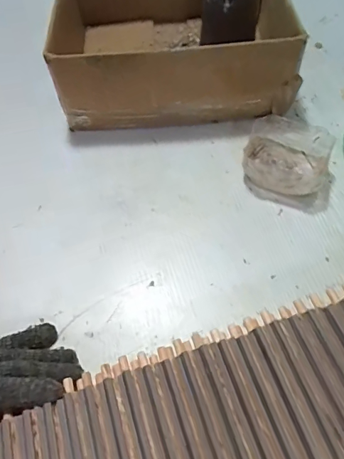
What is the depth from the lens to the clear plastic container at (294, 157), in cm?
51.6
